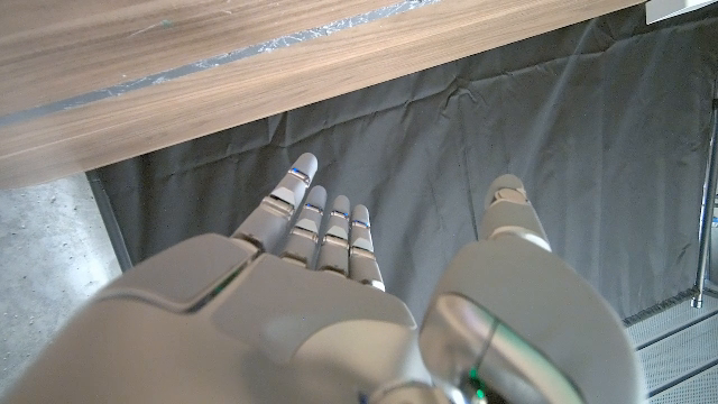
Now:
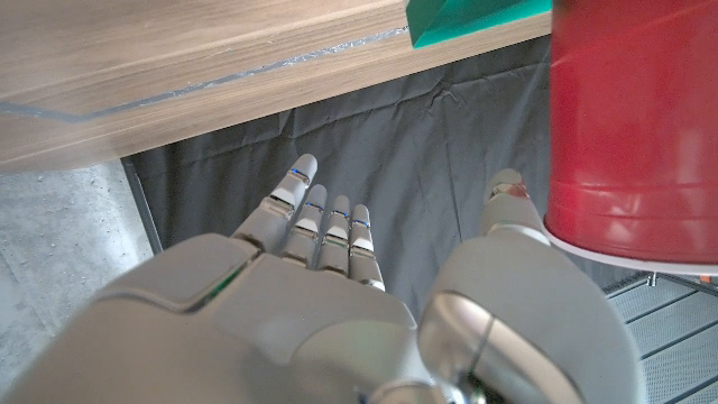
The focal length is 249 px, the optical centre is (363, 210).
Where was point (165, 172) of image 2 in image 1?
[137, 187]
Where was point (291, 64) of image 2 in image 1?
[269, 51]
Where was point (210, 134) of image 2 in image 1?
[187, 143]
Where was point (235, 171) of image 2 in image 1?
[218, 185]
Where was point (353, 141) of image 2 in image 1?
[356, 149]
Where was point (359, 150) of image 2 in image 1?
[363, 159]
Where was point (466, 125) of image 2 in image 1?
[486, 128]
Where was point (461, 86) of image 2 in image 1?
[480, 84]
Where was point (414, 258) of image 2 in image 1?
[427, 281]
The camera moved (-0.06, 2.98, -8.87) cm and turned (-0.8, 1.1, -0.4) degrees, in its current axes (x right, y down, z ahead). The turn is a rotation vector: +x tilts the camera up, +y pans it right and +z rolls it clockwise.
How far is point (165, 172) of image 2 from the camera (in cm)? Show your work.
Match in image 1: (137, 187)
Lens distortion: small
Corrected for the turn = (137, 187) rotated by (0.8, -1.1, 0.4) degrees = (128, 181)
Parallax in x = 128 - 165 = -37 px
Pixels from centre = 128 - 363 = -235 px
Depth = (focal length * move right - pixels from centre * move ahead) / parallax = (249 * (-0.06) - (-235) * (-8.87)) / (-37) = (-14.94 - 2084.45) / (-37) = -2099.39 / (-37) = 56.7 cm
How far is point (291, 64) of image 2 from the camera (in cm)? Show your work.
Match in image 1: (269, 51)
Lens distortion: small, but non-square pixels can throw off triangulation
Depth ~ 33.8 cm
